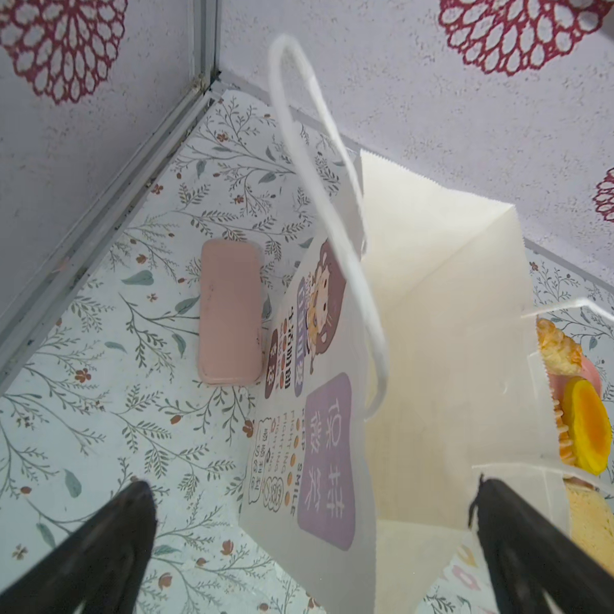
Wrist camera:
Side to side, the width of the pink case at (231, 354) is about 6.6 cm.
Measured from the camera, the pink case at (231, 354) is 37.4 cm away.
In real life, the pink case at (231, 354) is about 16.1 cm long.
